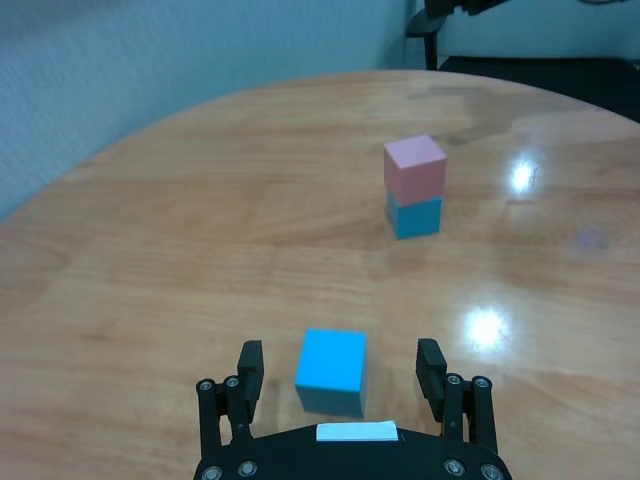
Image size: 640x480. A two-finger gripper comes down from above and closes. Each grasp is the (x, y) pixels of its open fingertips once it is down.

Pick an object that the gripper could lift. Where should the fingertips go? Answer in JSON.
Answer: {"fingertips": [[374, 198], [451, 181]]}

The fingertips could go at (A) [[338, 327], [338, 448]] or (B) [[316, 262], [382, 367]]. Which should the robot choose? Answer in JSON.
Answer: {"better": "A", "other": "slips"}

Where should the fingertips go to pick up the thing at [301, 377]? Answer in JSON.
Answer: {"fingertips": [[287, 375], [389, 387]]}

